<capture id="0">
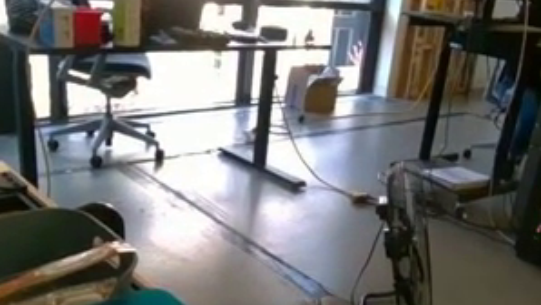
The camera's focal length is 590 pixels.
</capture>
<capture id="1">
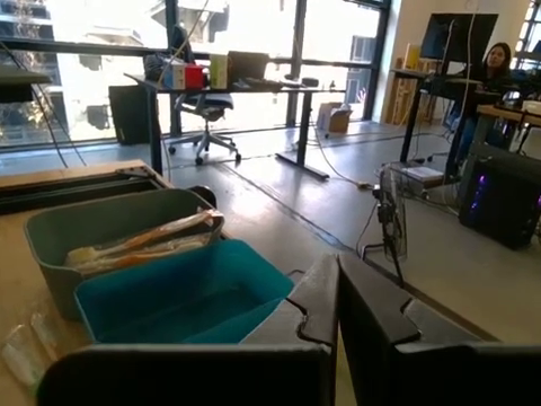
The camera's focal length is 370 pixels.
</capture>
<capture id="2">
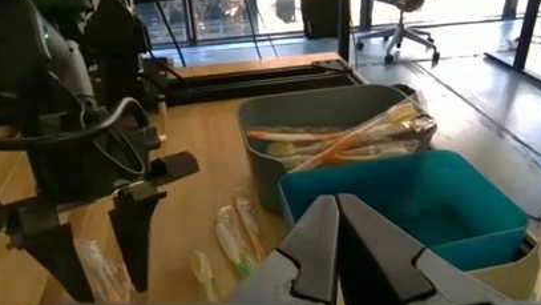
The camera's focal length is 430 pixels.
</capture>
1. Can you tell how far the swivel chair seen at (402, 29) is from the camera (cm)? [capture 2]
About 330cm
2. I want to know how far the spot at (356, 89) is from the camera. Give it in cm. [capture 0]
About 556cm
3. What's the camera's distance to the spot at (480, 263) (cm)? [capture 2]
About 32cm
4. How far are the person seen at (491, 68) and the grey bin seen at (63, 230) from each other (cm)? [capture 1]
About 347cm
